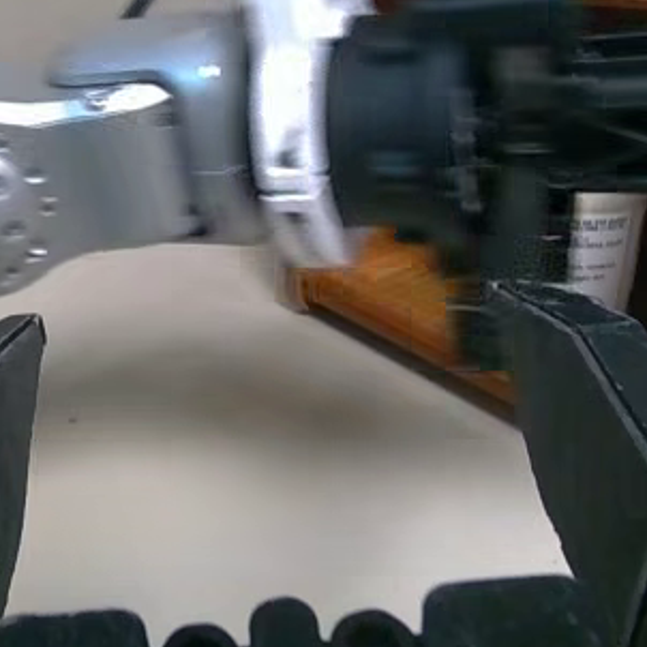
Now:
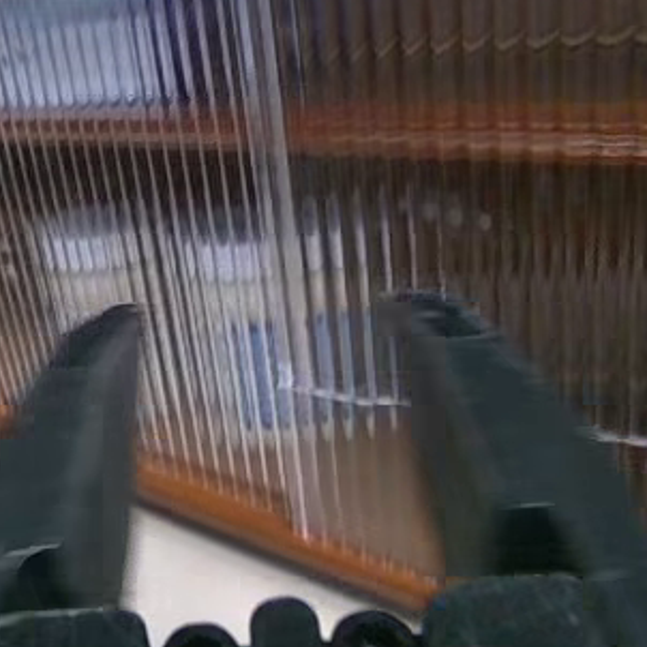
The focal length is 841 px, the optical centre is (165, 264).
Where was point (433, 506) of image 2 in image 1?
on the gripper
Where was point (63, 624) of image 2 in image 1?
on the gripper
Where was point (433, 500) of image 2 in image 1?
on the gripper
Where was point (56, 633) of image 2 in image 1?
on the gripper
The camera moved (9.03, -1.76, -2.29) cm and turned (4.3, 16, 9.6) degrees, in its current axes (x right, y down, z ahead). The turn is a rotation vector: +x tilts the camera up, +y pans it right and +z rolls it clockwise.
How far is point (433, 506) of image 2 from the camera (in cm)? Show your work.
Match in image 1: it moves with the camera, so can't triangulate
Estimated depth ≈ 9.2 cm
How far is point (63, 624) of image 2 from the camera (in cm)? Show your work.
Match in image 1: it moves with the camera, so can't triangulate
Estimated depth ≈ 6.7 cm
